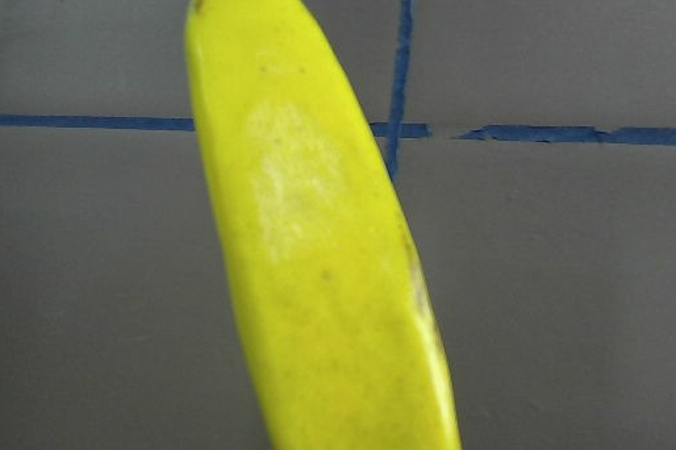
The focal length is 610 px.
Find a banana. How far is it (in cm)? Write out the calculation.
Location: (337, 326)
Edge pixels: (230, 291), (412, 242)
Size in pixels = sqrt((412 - 230)^2 + (291 - 242)^2) = 188 px
True size: about 4.1 cm
Depth = focal length * true size / size in pixels = 610 * 4.1 / 188 = 13.3 cm
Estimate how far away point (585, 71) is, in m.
0.37
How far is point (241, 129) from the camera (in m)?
0.13
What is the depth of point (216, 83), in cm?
13.8
